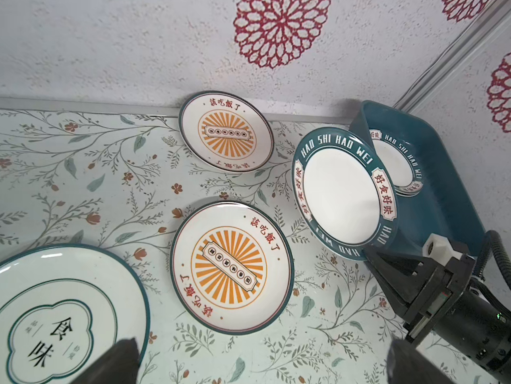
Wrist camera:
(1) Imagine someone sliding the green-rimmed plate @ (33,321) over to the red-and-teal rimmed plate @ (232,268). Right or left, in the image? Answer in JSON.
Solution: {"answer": "right"}
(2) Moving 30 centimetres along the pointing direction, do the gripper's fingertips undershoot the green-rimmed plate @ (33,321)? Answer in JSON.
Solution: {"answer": false}
